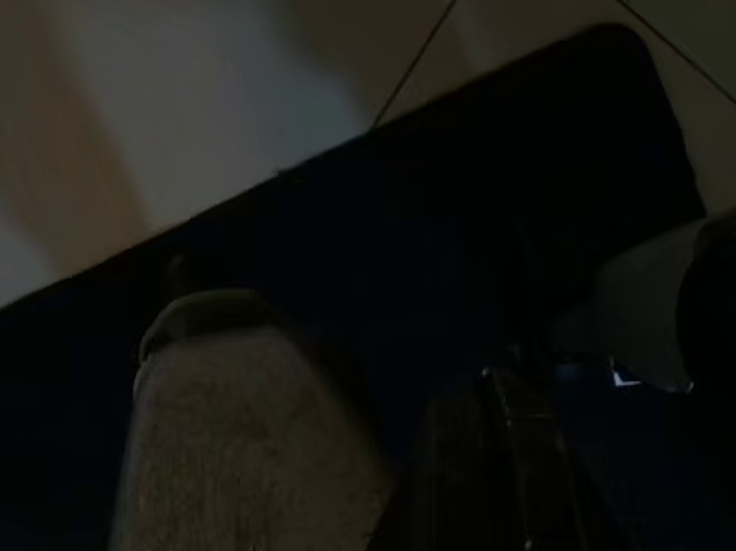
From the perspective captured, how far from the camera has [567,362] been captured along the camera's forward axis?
669 mm

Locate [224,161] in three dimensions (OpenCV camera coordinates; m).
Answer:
(-0.117, -0.094, 0.625)

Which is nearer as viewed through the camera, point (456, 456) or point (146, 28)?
point (456, 456)

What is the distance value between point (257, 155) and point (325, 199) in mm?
67

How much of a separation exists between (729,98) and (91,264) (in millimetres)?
618

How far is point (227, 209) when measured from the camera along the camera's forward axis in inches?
24.35

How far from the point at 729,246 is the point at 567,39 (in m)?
0.398

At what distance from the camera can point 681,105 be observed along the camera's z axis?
2.294 ft

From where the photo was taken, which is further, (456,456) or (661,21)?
(661,21)

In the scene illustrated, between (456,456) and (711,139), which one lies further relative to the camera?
(711,139)

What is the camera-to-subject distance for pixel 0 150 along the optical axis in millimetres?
586

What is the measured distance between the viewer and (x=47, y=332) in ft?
1.965

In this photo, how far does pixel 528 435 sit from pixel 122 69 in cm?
59.5

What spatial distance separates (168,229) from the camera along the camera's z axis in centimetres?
61.0

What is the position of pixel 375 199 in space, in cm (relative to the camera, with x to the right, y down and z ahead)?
(0.8, -6.4, 63.6)

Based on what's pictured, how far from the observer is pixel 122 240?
605 millimetres

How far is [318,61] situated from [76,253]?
249 millimetres

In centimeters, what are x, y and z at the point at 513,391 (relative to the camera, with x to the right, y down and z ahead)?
(1.8, 1.4, 8.8)

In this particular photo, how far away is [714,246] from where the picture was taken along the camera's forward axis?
0.334m

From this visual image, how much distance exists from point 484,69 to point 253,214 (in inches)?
9.40

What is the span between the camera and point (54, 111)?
23.27 inches
